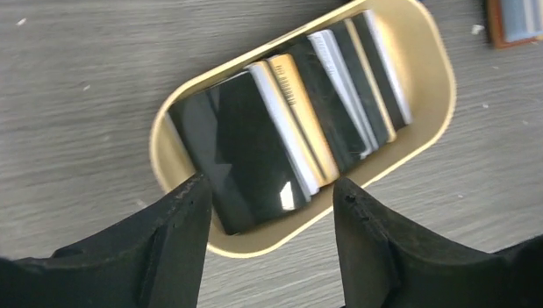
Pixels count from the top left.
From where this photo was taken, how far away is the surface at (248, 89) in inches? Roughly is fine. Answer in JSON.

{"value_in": 8}

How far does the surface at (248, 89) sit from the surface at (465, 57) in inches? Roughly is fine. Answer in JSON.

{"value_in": 8}

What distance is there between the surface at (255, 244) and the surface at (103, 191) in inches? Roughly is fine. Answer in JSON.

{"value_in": 4}

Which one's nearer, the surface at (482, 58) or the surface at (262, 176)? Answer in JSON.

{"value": "surface at (262, 176)"}

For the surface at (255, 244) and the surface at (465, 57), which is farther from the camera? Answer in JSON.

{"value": "surface at (465, 57)"}

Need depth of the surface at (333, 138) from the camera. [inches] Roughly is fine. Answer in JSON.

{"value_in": 9}

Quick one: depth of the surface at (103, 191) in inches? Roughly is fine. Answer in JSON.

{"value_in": 9}

